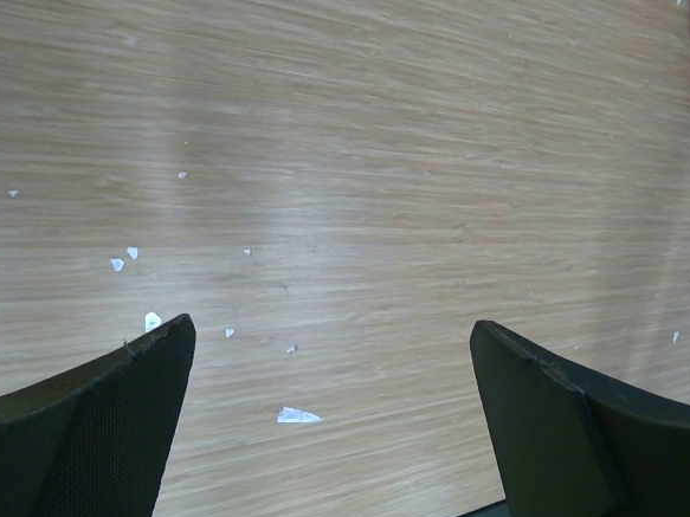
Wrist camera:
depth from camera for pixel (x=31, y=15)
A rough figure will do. about 219 millimetres
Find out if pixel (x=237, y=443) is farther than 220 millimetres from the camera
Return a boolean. true
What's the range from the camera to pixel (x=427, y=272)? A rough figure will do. about 361 millimetres
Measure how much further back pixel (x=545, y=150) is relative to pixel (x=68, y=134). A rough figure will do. about 155 millimetres
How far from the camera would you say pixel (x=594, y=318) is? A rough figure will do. about 474 millimetres
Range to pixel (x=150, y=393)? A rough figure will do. about 112 millimetres
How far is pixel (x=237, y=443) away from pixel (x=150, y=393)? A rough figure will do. about 227 millimetres
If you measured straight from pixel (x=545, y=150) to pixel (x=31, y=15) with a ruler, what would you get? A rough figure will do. about 360 millimetres
